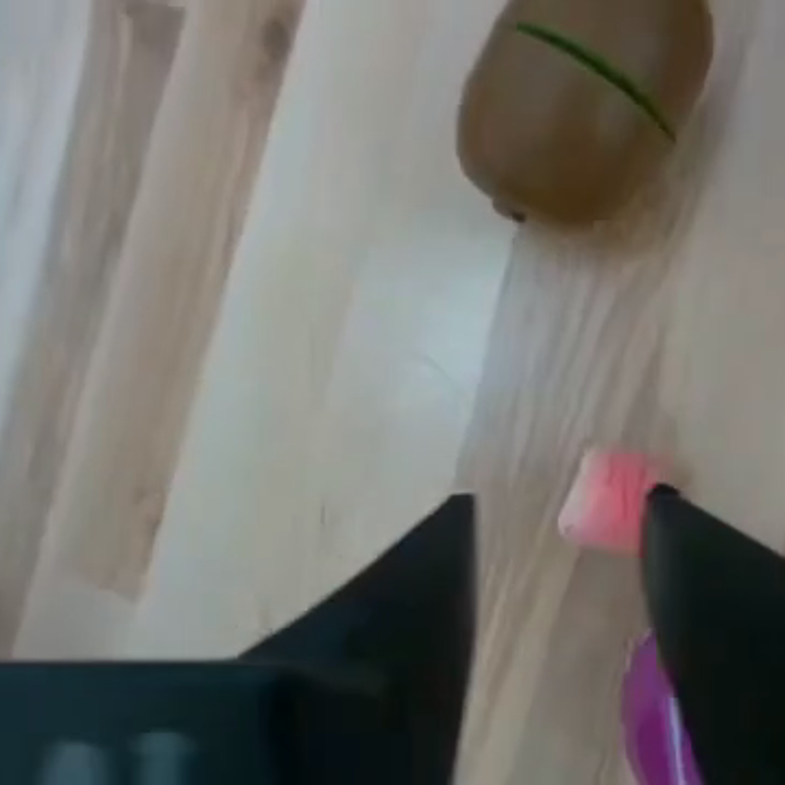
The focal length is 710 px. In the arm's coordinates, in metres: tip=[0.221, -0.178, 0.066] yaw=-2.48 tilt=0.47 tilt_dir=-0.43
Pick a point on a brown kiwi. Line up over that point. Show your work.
Brown kiwi: at (581, 94)
Spot straight below the gripper: (589, 498)
Gap right in the picture ≈ 0.002 m
Gap up in the picture ≈ 0.084 m
Picture right, in the arm's axes = (cos(yaw), sin(yaw)) = (cos(-2.48), sin(-2.48)) = (-0.789, -0.614)
Picture up, in the arm's axes = (-sin(yaw), cos(yaw)) = (0.614, -0.789)
Move = gap right × picture right + gap up × picture up = 0.002 × (-0.789, -0.614) + 0.084 × (0.614, -0.789) = (0.050, -0.068) m
New position = tip + move = (0.221, -0.178) + (0.050, -0.068) = (0.271, -0.246) m
Distance to move = √(0.050² + (-0.068)²) = 0.084 m
Lined up before moving (within 0.02 m)? 0.084 ≥ 0.02, so no
